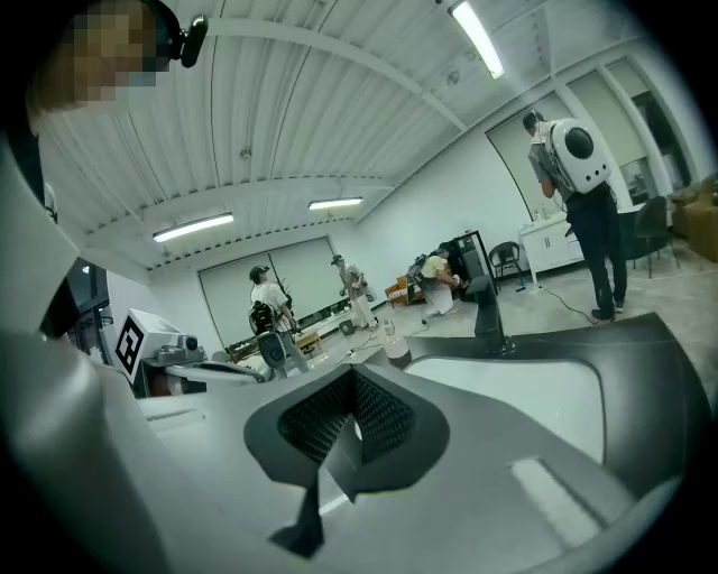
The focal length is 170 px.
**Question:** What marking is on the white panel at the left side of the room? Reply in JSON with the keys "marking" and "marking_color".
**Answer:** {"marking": "square fiducial-style pattern", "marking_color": "black and white"}

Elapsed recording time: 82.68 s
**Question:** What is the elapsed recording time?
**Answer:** 82.68 s

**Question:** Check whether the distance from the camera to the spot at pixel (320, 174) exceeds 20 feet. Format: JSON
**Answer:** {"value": false}

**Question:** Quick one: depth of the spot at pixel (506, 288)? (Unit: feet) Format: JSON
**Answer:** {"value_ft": 7.0}

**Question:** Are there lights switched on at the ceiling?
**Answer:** Yes, they are on.

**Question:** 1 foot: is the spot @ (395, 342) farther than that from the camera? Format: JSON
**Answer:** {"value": true}

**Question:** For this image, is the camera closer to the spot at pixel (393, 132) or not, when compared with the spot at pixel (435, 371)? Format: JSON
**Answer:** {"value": false}

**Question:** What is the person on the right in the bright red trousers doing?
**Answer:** The trousers on the person at the right are dark, not bright red, and that person is standing with their back mostly to the camera.

